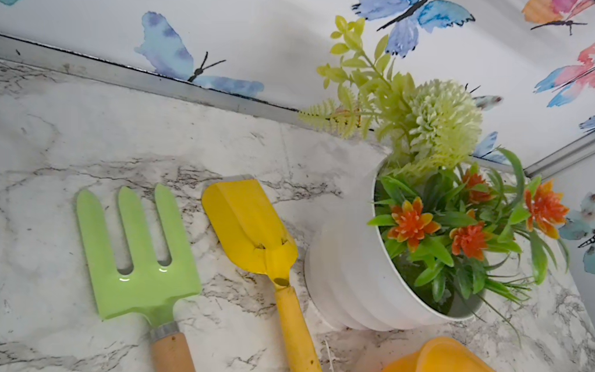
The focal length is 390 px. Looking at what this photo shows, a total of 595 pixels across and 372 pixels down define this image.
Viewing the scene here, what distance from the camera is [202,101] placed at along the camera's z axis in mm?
400

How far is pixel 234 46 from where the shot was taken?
15.24 inches

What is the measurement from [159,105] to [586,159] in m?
0.797

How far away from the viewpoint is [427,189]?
10.99 inches

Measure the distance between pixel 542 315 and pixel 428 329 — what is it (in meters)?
0.279

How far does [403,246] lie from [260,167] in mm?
172

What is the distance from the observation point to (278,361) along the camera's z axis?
1.015ft

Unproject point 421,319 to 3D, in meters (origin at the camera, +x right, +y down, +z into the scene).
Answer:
(0.088, 0.090, 0.272)

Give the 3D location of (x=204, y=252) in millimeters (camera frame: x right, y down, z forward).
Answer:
(-75, 51, 315)

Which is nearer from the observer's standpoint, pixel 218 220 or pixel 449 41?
pixel 218 220

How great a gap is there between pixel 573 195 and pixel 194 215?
77.5 centimetres

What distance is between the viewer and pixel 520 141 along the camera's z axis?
0.700 metres

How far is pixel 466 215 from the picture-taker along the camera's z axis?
257 mm

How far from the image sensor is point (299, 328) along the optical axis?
11.77 inches

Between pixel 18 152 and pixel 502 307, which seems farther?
pixel 502 307

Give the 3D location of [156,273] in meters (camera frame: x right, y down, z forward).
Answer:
(-0.100, 0.059, 0.281)

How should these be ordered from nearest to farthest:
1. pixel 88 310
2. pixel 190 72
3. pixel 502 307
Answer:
1. pixel 88 310
2. pixel 190 72
3. pixel 502 307

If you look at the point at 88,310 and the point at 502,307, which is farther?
the point at 502,307

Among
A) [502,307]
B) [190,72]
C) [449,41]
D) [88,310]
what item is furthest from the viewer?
[502,307]

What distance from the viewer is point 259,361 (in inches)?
11.82

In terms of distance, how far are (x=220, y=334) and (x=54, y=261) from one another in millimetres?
121

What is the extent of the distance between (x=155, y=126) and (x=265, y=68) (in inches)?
5.38

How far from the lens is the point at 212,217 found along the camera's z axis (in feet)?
1.067
